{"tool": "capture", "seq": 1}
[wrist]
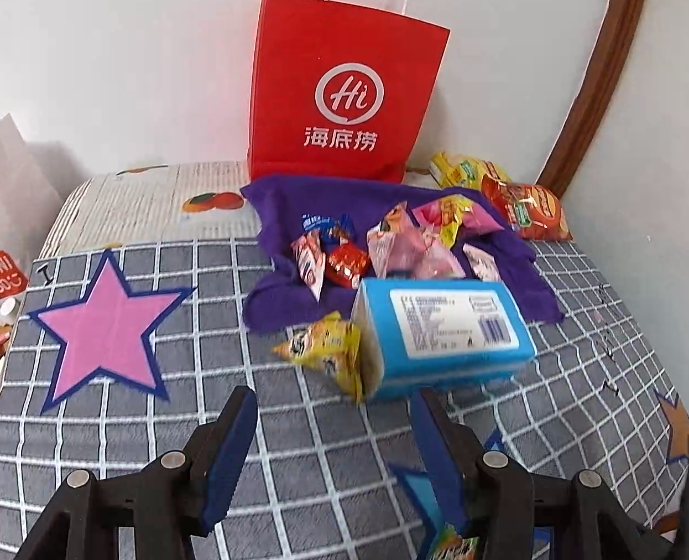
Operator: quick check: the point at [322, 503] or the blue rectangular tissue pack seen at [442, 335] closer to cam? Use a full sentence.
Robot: In this photo, of the point at [322, 503] and the blue rectangular tissue pack seen at [442, 335], the one closer to the camera is the point at [322, 503].
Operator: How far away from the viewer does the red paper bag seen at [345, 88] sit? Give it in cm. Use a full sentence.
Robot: The distance from the camera to the red paper bag seen at [345, 88] is 36.1cm.
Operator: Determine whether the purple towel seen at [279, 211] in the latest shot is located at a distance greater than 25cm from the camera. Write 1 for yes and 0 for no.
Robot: 1
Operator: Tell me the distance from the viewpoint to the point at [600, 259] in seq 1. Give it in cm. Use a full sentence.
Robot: The range from the camera to the point at [600, 259] in seq 1 is 62.4cm.
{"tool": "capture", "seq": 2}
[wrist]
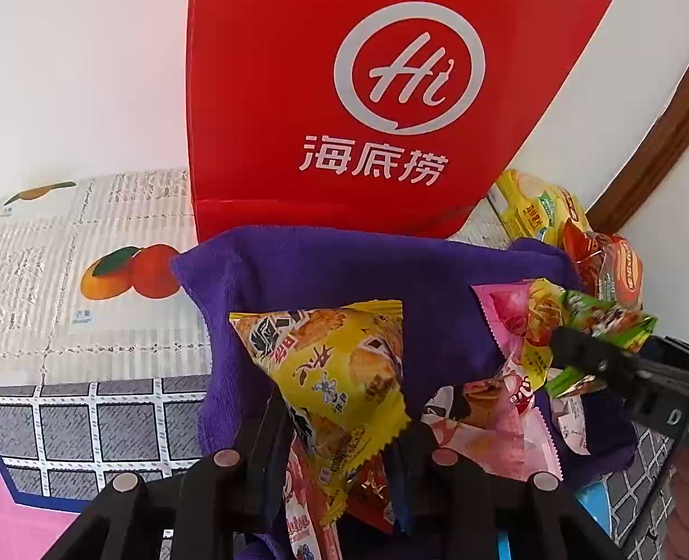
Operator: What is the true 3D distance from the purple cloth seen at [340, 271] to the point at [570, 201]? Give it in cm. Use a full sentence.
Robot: The estimated distance from the point at [570, 201] to the purple cloth seen at [340, 271] is 34.3cm.
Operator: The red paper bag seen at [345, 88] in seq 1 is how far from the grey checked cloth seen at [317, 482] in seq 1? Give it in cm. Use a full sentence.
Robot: The grey checked cloth seen at [317, 482] in seq 1 and the red paper bag seen at [345, 88] in seq 1 are 40.3cm apart.
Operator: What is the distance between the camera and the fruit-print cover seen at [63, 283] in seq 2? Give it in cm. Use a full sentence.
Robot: Along the camera's viewing axis, the fruit-print cover seen at [63, 283] in seq 2 is 18.7cm out.
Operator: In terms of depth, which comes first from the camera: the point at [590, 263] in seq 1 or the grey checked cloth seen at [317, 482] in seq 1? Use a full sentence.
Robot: Depth-wise, of the point at [590, 263] in seq 1 and the grey checked cloth seen at [317, 482] in seq 1, the nearer is the grey checked cloth seen at [317, 482] in seq 1.
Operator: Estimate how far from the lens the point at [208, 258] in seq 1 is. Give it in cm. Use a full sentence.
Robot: The point at [208, 258] in seq 1 sits 33.9cm from the camera.
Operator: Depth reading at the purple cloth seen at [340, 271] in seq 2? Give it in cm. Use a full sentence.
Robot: The distance from the camera to the purple cloth seen at [340, 271] in seq 2 is 23.2cm.
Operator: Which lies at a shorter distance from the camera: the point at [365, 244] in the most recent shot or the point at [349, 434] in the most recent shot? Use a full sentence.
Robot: Comparing the point at [365, 244] in the most recent shot with the point at [349, 434] in the most recent shot, the nearer to the camera is the point at [349, 434] in the most recent shot.
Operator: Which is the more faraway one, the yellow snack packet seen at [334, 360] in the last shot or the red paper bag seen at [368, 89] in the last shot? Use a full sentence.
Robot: Between the yellow snack packet seen at [334, 360] in the last shot and the red paper bag seen at [368, 89] in the last shot, the object deeper in the scene is the red paper bag.
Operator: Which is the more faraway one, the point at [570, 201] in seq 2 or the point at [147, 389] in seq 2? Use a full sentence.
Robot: Of the point at [570, 201] in seq 2 and the point at [147, 389] in seq 2, the more distant from the viewpoint is the point at [570, 201] in seq 2.
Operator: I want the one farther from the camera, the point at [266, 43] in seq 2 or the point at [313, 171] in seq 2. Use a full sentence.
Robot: Looking at the point at [266, 43] in seq 2 and the point at [313, 171] in seq 2, the one further back is the point at [313, 171] in seq 2.
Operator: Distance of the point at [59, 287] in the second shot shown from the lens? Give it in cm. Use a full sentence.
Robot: The z-distance from the camera to the point at [59, 287] in the second shot shown is 18.4cm.
